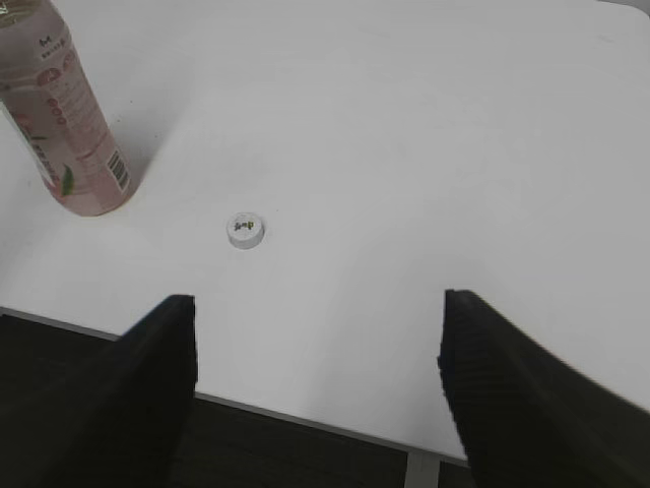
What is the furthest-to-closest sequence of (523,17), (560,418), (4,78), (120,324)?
(523,17) > (120,324) > (4,78) > (560,418)

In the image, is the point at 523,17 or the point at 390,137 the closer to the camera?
the point at 390,137

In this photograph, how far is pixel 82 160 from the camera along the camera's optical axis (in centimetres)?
37.2

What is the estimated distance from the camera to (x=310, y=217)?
16.75 inches

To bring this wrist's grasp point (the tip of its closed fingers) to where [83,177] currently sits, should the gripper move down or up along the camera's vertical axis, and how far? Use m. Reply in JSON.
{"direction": "up", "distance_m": 0.062}

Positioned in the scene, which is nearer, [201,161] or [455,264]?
[455,264]

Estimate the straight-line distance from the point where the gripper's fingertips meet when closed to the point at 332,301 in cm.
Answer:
26.0

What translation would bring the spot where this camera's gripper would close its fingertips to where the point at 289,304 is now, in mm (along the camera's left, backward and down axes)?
(27, -256, 34)

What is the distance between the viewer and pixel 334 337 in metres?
0.362

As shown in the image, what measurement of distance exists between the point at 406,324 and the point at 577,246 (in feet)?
0.530

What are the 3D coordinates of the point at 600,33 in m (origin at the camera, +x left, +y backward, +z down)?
(-0.321, -0.590, -0.226)

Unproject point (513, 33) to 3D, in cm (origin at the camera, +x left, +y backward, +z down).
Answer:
(-21.7, -58.7, -22.5)

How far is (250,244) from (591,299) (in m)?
0.267

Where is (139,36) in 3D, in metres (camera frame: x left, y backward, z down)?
(0.213, -0.569, -0.214)

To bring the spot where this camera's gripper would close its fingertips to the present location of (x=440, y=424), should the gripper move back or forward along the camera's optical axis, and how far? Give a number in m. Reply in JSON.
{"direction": "forward", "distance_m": 0.207}

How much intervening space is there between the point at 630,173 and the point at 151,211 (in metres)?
0.429

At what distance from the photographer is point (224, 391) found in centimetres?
33.7

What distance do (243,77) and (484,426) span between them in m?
0.492

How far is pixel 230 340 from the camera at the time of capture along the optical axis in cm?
35.9

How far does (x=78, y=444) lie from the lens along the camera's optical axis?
65mm

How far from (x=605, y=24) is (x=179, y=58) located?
0.501m

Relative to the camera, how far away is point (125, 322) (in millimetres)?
366

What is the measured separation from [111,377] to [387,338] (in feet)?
0.972

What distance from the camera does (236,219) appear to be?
1.344 feet

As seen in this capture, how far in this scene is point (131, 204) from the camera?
1.407 feet

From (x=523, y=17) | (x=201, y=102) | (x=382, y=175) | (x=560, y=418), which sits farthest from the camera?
(x=523, y=17)

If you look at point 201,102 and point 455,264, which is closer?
point 455,264
